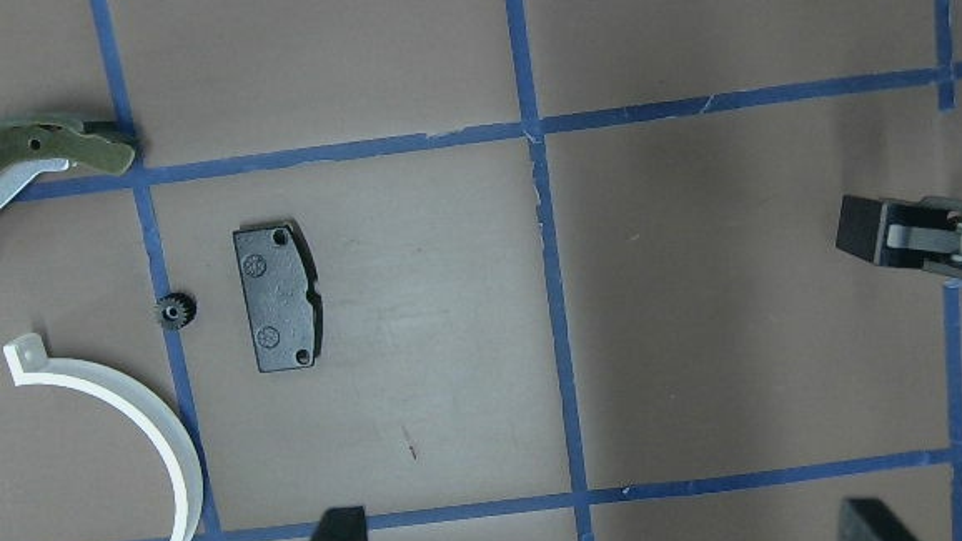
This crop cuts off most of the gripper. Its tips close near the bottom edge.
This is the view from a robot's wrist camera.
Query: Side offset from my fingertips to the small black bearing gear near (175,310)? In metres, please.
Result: left by 0.235m
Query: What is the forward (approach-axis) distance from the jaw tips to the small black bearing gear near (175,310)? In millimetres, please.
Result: 308mm
